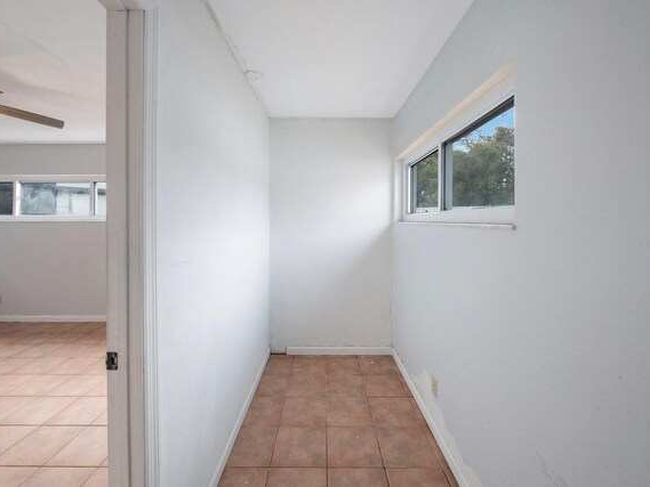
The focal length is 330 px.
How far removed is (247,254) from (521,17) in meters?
1.95

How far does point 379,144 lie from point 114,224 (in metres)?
2.75

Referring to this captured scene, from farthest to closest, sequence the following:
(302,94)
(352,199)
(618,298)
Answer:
(352,199) > (302,94) > (618,298)

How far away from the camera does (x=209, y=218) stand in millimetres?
1600

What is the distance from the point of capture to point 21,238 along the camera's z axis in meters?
4.32

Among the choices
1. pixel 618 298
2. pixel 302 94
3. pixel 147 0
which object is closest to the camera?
pixel 618 298

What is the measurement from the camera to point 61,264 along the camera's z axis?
434cm

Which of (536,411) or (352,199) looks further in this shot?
(352,199)

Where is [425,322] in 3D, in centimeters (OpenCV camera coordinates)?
(69, 55, 231)

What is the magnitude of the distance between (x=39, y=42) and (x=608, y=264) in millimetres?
2947

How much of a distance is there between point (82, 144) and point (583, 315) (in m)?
5.43

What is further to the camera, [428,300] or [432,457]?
[428,300]

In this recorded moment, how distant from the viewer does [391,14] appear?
1672mm

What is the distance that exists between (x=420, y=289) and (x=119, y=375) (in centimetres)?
193

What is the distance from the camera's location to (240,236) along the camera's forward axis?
2.19 m

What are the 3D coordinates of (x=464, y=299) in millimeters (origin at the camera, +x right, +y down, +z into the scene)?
(693, 280, 1675)

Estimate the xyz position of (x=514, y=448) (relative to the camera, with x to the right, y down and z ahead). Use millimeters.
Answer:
(692, 753, 1233)

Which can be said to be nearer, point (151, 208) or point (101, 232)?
point (151, 208)

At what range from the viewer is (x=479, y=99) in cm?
166

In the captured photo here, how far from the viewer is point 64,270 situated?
14.3 feet

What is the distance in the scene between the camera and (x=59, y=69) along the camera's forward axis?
2.31 meters

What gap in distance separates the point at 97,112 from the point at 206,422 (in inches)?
125

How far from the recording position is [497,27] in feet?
4.44
